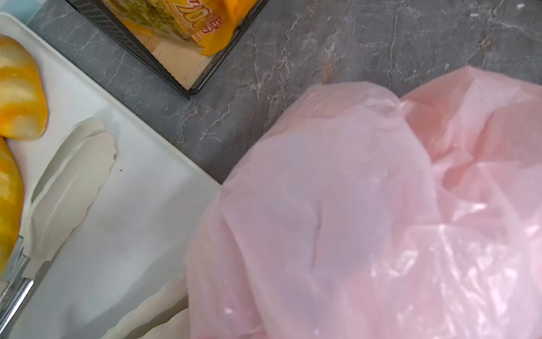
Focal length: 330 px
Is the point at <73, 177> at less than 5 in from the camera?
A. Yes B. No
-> B
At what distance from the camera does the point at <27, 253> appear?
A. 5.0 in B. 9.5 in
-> B
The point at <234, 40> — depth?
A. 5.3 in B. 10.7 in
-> B
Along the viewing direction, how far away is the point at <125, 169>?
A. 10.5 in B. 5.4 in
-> A
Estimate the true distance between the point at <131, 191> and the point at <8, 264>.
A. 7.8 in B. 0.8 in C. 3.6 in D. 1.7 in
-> C
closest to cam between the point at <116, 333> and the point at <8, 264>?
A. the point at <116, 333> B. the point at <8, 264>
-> A
